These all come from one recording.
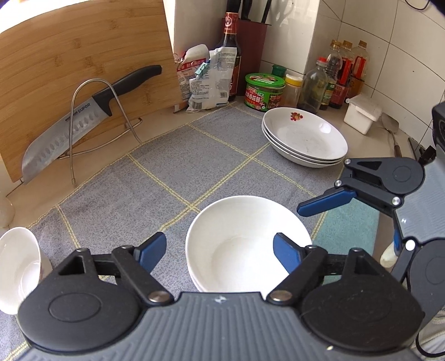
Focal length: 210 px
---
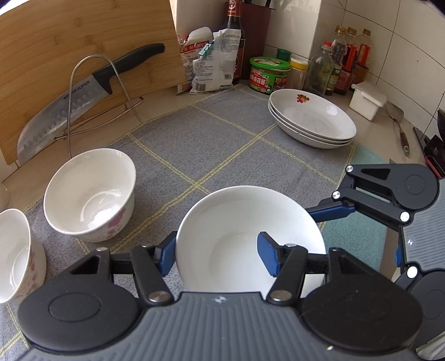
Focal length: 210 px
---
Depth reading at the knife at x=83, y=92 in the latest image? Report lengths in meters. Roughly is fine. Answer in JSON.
{"estimate_m": 0.23}

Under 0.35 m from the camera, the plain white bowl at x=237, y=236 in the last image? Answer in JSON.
{"estimate": true}

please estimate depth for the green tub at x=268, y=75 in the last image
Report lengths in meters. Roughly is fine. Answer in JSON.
{"estimate_m": 0.43}

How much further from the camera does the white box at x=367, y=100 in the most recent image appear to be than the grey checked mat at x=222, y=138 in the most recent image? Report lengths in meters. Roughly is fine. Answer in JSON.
{"estimate_m": 0.12}

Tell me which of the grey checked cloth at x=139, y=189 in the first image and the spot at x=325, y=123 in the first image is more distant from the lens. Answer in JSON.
{"estimate": "spot at x=325, y=123 in the first image"}

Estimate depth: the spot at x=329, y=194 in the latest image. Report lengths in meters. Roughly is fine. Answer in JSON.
{"estimate_m": 0.27}

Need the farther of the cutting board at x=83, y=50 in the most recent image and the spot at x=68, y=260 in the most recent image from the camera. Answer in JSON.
{"estimate": "cutting board at x=83, y=50 in the most recent image"}

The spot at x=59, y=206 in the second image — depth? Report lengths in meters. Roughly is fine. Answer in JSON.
{"estimate_m": 0.18}

